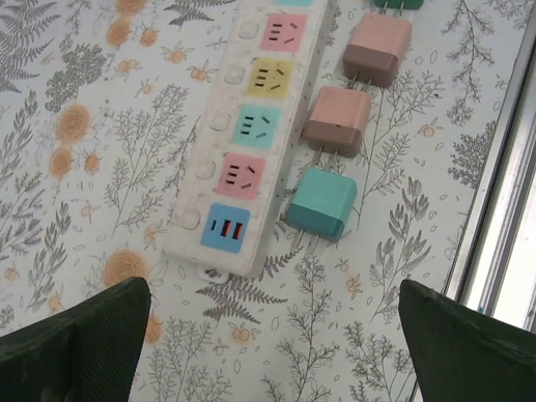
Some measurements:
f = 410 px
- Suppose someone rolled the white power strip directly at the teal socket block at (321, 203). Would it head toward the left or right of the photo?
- right
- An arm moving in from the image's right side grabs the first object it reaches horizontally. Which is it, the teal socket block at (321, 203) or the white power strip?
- the teal socket block
